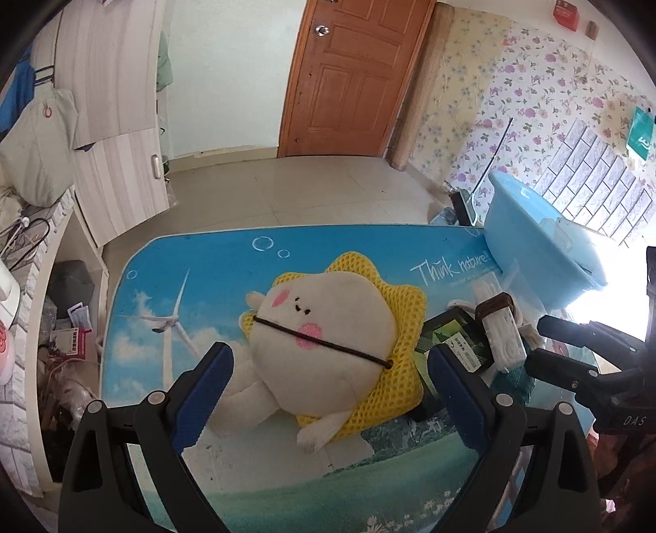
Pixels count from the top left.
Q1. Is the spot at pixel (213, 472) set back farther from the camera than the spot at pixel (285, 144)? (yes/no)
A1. No

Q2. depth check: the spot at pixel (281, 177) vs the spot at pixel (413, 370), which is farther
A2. The spot at pixel (281, 177)

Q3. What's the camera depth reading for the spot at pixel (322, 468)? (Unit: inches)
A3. 4.5 inches

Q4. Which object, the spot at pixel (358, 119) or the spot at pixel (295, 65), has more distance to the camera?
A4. The spot at pixel (358, 119)

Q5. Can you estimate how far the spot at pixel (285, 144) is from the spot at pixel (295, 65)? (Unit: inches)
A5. 21.2 inches

